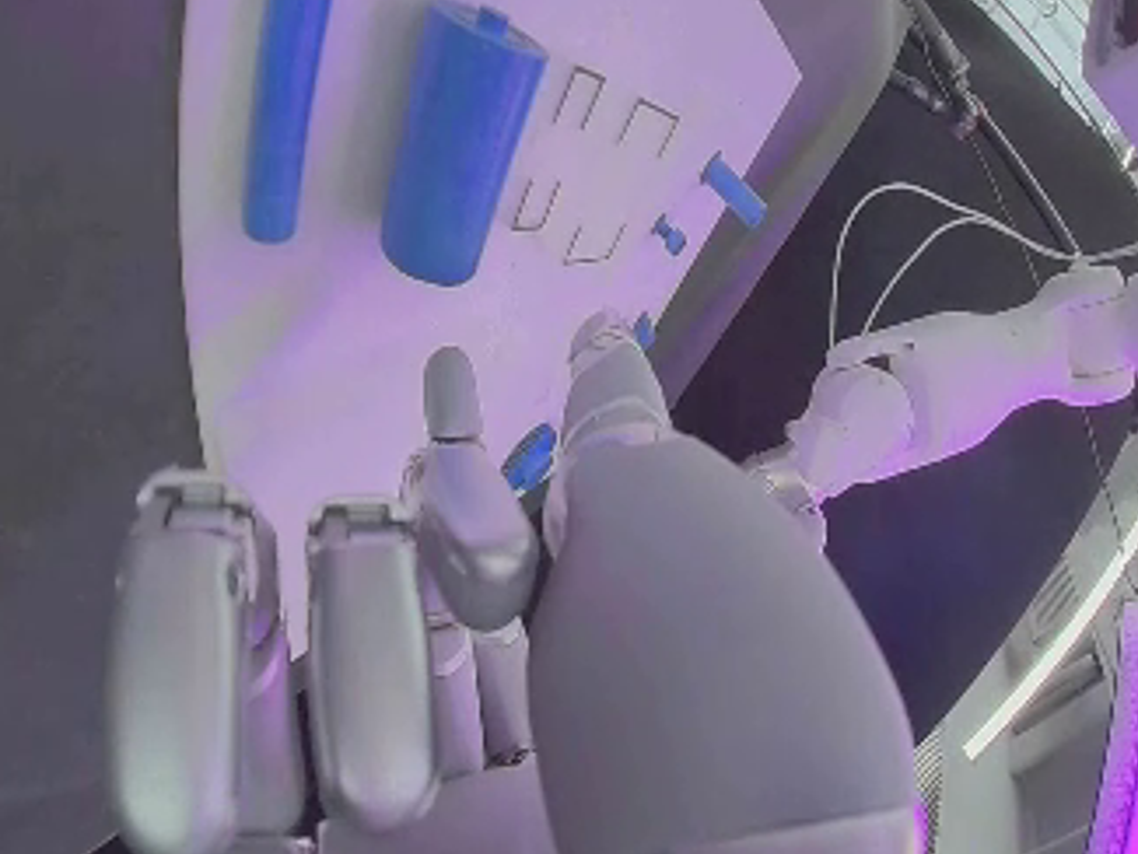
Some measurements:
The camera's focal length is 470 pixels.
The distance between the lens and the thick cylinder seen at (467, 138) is 10.2 centimeters.
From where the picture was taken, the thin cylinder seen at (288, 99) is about 8.1 centimeters away.
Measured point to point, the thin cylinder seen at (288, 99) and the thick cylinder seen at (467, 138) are 4.3 centimeters apart.
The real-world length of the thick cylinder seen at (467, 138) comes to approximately 6.0 centimeters.
